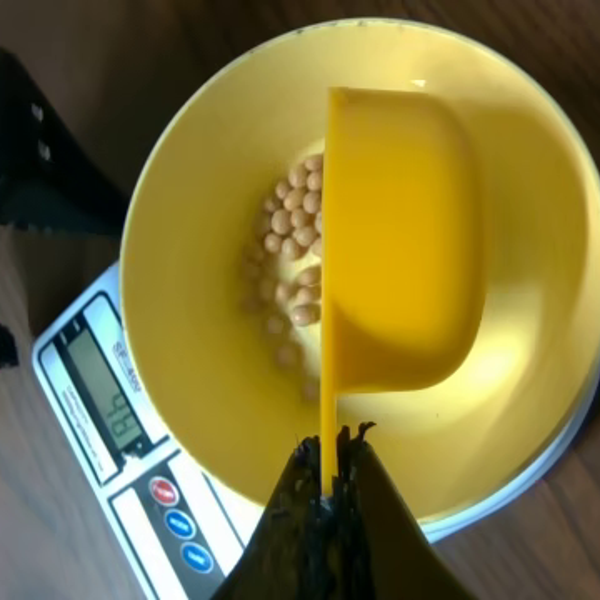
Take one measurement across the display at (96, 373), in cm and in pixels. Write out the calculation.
True size: about 5.2 cm
Edges: (77, 335), (131, 443)
Apparent size = sqrt((131 - 77)^2 + (443 - 335)^2) = 121 px
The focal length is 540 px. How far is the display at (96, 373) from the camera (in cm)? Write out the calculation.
Distance from the camera = focal length * true size / apparent size = 540 * 5.2 / 121 = 23.2 cm
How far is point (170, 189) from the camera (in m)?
0.15
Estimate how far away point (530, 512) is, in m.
0.19
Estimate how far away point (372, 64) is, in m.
0.14
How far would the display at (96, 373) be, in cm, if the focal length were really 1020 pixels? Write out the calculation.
Distance from the camera = focal length * true size / apparent size = 1020 * 5.2 / 121 = 43.8 cm
